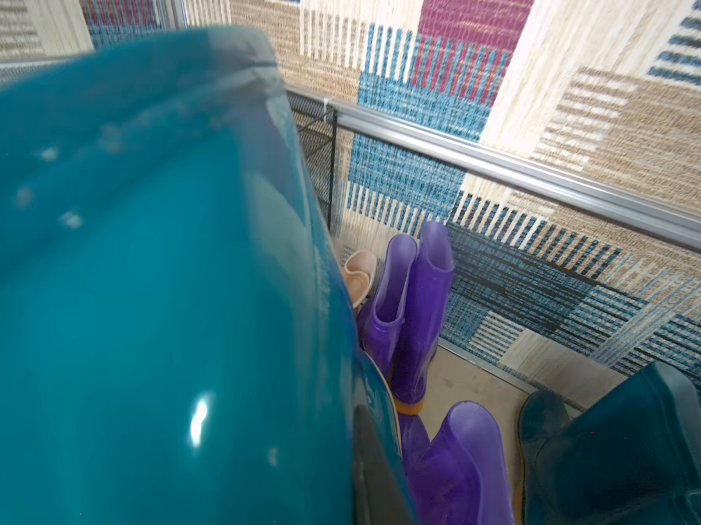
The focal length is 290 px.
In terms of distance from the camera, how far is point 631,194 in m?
0.40

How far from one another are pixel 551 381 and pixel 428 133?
53.7 cm

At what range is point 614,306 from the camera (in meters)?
0.51

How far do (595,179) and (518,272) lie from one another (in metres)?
0.18

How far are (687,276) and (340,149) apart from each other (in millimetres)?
572

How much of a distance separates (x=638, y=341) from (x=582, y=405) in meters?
0.18

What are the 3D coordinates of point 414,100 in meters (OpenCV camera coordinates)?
(0.101, -0.243, 0.476)

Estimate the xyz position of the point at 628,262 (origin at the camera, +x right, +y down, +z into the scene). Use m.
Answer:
(0.423, -0.001, 0.466)

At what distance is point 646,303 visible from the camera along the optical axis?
1.583 ft

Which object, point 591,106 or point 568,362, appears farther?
point 568,362

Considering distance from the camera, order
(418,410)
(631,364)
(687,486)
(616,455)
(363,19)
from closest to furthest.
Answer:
(687,486) → (616,455) → (363,19) → (418,410) → (631,364)

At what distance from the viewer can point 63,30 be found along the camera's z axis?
0.47 metres

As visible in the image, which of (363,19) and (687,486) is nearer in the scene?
(687,486)

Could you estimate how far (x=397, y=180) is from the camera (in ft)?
1.87

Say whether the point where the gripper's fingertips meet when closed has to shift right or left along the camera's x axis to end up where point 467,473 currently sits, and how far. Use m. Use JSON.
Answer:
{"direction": "right", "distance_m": 0.105}

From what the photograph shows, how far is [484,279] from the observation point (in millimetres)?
589

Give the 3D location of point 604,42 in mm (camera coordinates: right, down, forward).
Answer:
(291, -237, 348)

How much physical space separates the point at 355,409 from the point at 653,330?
0.65m

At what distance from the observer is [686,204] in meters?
0.40

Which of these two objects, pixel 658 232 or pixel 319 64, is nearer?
pixel 658 232

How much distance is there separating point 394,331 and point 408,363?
0.12 metres

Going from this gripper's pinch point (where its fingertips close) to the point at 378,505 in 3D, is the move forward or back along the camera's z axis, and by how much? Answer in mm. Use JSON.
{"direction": "back", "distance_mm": 35}

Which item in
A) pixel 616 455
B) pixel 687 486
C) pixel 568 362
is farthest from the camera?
pixel 568 362

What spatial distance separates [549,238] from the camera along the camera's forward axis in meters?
0.50

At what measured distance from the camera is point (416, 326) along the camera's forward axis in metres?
0.41

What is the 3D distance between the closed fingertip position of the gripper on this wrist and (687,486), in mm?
364

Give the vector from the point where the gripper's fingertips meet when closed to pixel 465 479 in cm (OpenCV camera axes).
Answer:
(10.4, 13.0, 17.2)
